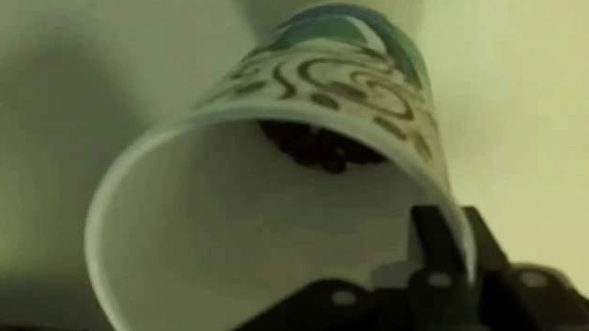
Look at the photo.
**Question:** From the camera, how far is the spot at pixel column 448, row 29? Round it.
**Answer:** Maybe 26 cm.

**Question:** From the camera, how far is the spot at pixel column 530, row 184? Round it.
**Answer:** Maybe 29 cm.

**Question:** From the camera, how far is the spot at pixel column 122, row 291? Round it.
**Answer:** Maybe 15 cm.

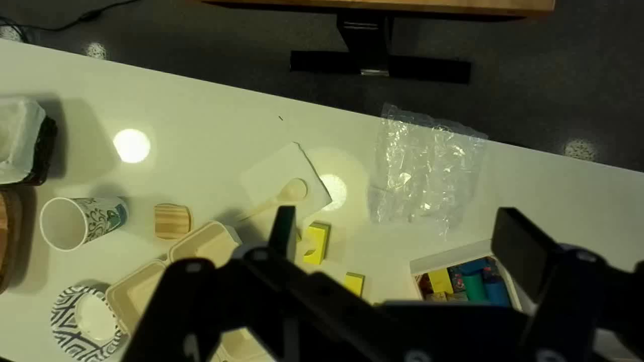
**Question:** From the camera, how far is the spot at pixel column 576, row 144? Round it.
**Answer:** Maybe 126 cm.

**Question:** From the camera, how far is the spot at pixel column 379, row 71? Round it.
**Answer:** Maybe 132 cm.

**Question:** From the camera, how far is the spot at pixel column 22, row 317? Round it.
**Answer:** Maybe 76 cm.

